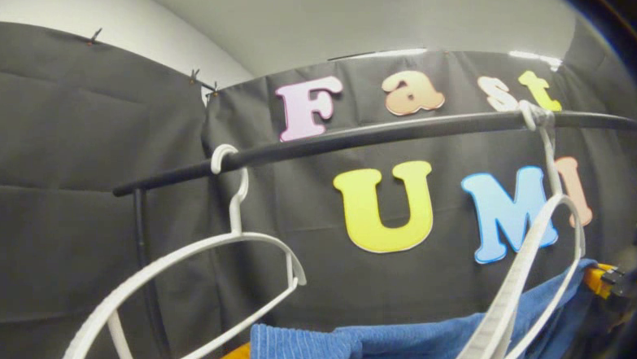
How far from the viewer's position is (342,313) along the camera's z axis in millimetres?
675

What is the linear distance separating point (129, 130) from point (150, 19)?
1068 millimetres

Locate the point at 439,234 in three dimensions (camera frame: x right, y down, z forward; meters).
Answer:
(0.377, 0.175, 0.719)

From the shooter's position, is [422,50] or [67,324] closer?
[67,324]

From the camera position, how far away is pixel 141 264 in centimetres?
25.1

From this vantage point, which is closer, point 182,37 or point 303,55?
point 182,37

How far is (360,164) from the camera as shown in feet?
2.891

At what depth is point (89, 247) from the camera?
470mm

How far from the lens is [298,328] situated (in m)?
0.680

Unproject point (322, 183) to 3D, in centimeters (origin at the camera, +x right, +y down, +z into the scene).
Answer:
(1.5, 1.5, 88.3)

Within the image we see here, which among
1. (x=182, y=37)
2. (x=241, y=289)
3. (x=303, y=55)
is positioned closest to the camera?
(x=241, y=289)

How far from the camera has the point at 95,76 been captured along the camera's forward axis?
57.6 centimetres

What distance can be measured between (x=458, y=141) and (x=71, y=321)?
1333 millimetres

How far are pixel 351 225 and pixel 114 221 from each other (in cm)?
72.8

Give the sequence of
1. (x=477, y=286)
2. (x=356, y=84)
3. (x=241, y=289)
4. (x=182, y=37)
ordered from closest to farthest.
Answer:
1. (x=477, y=286)
2. (x=241, y=289)
3. (x=356, y=84)
4. (x=182, y=37)

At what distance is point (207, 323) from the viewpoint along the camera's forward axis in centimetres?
66.8

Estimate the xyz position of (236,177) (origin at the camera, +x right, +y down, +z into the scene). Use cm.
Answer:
(-29.3, -0.9, 89.9)

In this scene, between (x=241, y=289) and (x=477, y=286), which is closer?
(x=477, y=286)

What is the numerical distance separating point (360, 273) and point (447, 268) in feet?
0.886

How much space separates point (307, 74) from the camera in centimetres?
105.8

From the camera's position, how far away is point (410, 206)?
789 millimetres

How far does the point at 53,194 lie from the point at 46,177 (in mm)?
56

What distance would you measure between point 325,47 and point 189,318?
102.98 inches
